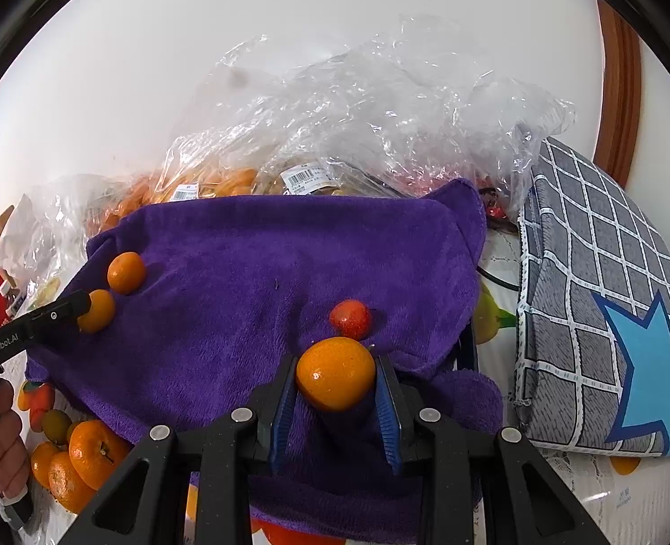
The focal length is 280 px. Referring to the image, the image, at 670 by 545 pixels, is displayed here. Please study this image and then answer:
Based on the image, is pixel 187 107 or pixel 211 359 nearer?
pixel 211 359

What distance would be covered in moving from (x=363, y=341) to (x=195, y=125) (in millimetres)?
352

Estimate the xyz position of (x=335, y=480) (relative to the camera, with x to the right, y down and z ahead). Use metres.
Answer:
(0.000, 0.089, 0.094)

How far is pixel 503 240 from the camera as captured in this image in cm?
22.7

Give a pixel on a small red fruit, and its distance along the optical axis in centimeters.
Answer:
[350, 318], 14.5 centimeters

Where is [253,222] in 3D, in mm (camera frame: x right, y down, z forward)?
(-74, -47, 241)

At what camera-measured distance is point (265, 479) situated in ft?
0.242

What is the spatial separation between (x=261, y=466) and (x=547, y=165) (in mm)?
304

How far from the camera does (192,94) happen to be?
30.5 centimetres

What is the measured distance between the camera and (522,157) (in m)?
0.167

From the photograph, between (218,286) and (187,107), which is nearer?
(218,286)

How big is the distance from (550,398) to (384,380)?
9.1 centimetres

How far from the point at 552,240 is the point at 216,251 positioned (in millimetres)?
275

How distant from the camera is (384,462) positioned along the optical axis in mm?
97

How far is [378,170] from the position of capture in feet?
0.815

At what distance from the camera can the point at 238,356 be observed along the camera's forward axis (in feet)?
0.485

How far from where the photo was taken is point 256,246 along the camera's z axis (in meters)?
0.231

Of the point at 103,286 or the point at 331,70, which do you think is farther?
the point at 331,70

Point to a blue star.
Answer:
(652,368)
